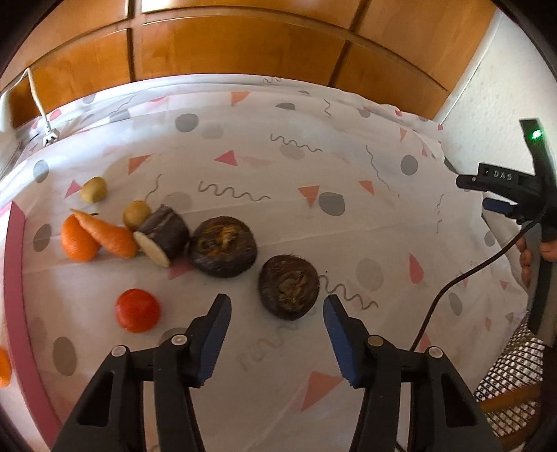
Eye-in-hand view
Hmm, which would you say is smaller in real life, the red tomato at [138, 310] or the dark round vegetable at [288, 287]?
A) the dark round vegetable B) the red tomato

B

in the frame, does the dark round vegetable at [288, 287] sit left or right of the red tomato at [138, 310]?
A) left B) right

B

To reach the red tomato at [138, 310], which vertical direction in the picture must the carrot at [106, 234] travel?
A) up B) down

B

Relative to the dark round vegetable at [288, 287], which way is the carrot at [106, 234] in the photo: right or left?
A) left B) right

A

